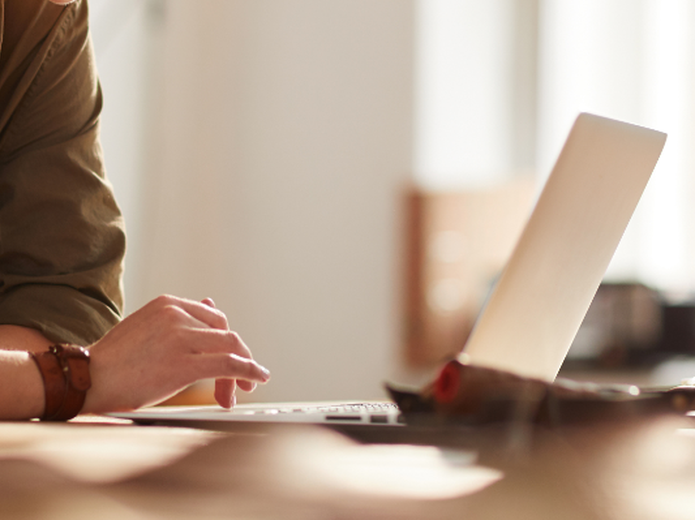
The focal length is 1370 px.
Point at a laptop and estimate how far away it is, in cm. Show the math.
Pixel: (523, 283)
Opposite edges: (142, 424), (664, 137)
Span in pixels = √((664 − 142)² + (424 − 137)²) = 596 px
True span ≈ 39.8 cm
Distance = focal length × true span / span in pixels = 1370 × 39.8 / 596 = 91.5 cm
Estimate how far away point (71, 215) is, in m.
1.31
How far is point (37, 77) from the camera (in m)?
1.30
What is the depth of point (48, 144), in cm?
132.5
